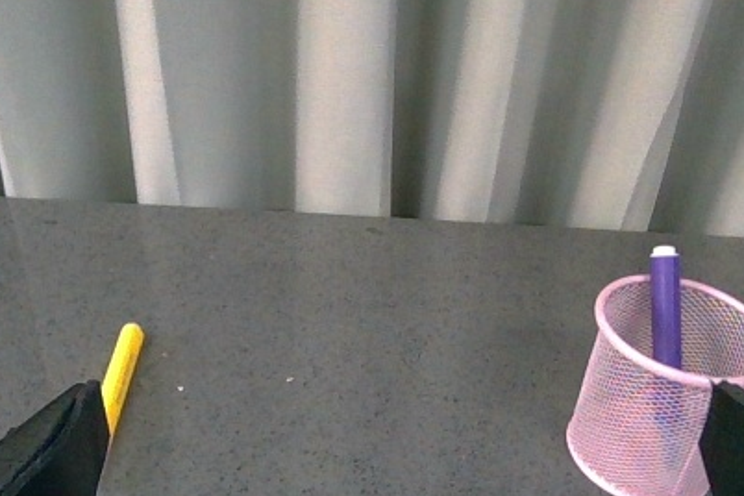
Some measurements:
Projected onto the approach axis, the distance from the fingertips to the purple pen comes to 26.6 centimeters.
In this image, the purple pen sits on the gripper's right.
